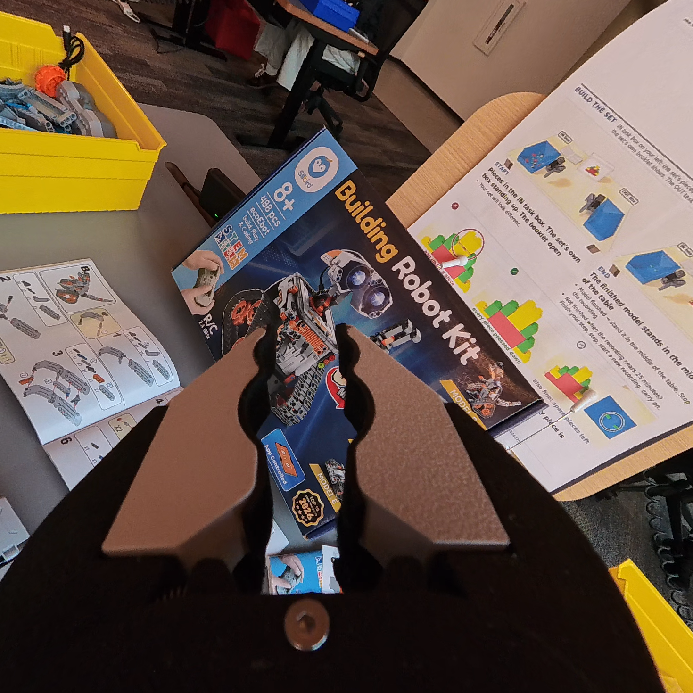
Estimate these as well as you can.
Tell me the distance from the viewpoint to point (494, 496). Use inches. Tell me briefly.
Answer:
The distance from the camera to point (494, 496) is 2.9 in.
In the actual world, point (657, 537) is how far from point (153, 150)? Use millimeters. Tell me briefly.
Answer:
Point (657, 537) and point (153, 150) sit about 2834 mm from each other.
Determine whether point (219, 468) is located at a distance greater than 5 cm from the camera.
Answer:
Yes.
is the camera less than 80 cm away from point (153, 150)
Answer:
Yes.
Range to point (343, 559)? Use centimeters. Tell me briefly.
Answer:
The z-distance from the camera to point (343, 559) is 34.9 cm.
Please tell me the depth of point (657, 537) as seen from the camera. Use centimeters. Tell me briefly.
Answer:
Looking through the camera, point (657, 537) is about 215.3 cm away.
